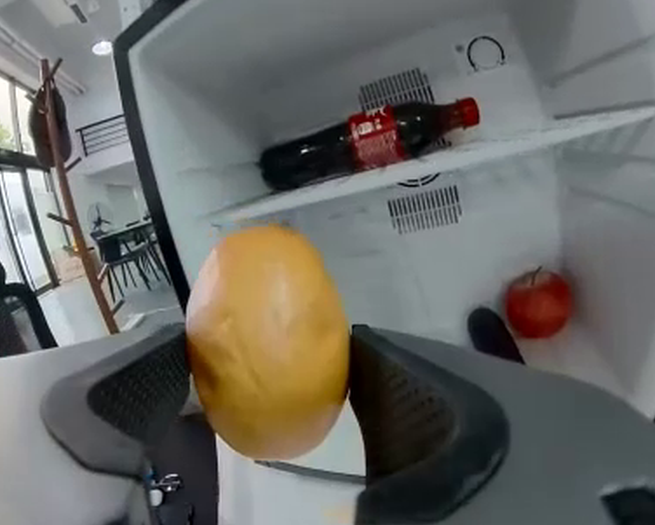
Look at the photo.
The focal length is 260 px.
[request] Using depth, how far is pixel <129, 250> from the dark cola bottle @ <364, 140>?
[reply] Approximately 342.7 cm.
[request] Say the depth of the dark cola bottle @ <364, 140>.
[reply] Maybe 23.7 cm.
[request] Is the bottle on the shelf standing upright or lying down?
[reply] The bottle is lying on its side.
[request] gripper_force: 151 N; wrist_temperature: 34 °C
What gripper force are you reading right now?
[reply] The gripper force reading is 151 N.
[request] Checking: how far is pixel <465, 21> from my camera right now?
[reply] Its depth is about 21.5 cm.
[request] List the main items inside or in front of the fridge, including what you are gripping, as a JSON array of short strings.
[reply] ["yellow-orange fruit", "dark bottle with red cap", "red apple", "dark rounded object"]
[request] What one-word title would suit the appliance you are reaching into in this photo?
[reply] Refrigerator
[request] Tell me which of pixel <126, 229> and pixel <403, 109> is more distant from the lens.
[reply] pixel <126, 229>
